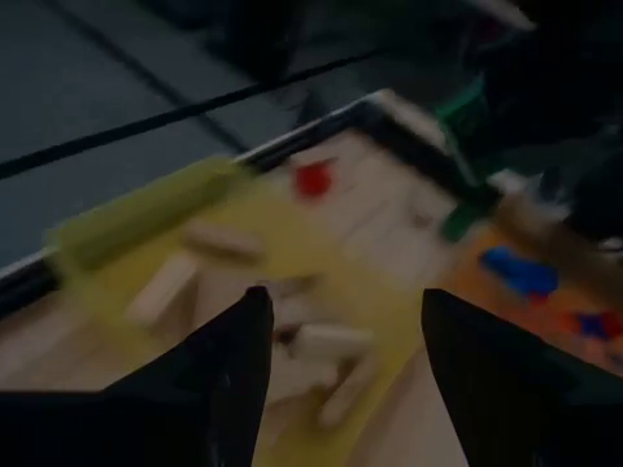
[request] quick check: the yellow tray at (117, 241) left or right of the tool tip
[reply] Left, as far as I can tell.
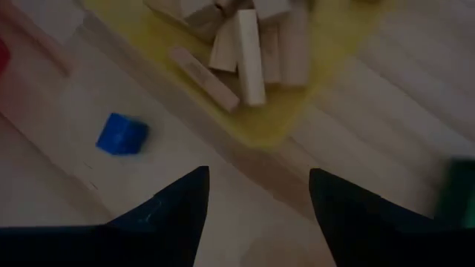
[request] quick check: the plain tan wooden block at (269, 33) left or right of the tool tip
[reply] Right, as far as I can tell.
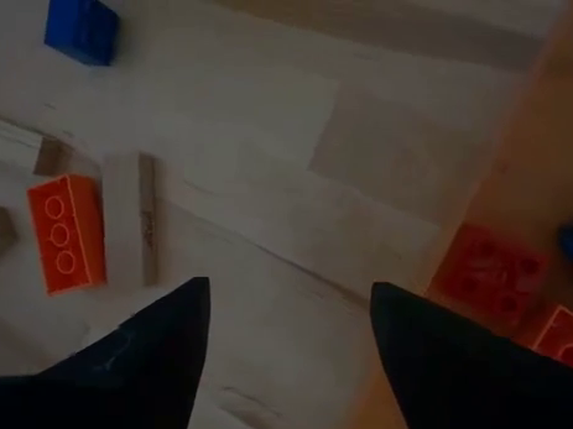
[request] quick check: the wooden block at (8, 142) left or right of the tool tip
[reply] Left, as far as I can tell.
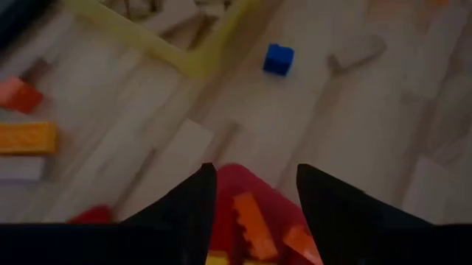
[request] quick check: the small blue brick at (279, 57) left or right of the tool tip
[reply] Right, as far as I can tell.
